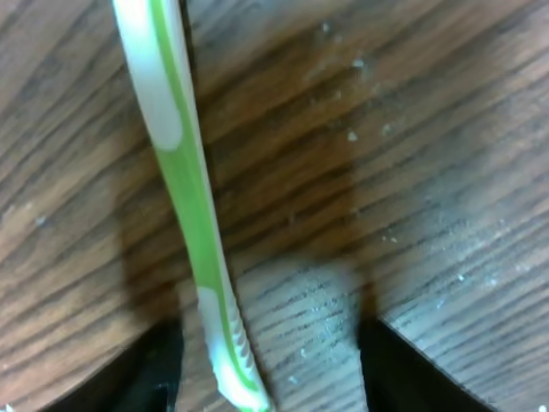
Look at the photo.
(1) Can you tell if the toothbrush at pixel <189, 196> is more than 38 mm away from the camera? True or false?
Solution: True
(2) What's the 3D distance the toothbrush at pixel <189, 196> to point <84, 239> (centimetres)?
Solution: About 3.3 cm
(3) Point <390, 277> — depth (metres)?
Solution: About 0.091 m
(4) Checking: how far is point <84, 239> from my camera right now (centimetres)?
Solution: About 9.0 cm
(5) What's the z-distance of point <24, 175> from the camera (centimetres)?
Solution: About 8.4 cm
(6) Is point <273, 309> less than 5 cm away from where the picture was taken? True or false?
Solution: False
